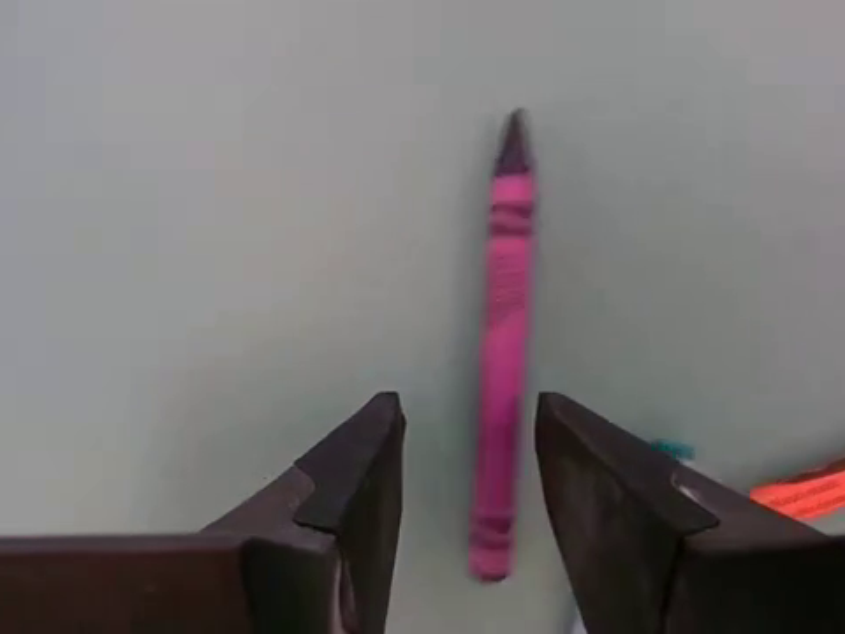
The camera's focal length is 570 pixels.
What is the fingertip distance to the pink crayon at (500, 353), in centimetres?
1.4
